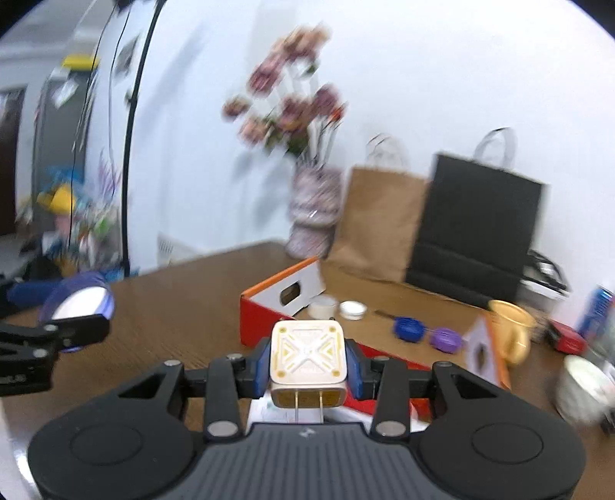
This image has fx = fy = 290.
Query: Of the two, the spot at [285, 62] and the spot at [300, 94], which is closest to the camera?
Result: spot at [285, 62]
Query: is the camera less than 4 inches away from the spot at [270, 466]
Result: yes
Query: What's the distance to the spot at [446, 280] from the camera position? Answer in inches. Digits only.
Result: 21.8
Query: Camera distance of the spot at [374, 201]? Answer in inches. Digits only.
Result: 25.7
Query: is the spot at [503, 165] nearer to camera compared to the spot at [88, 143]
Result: yes
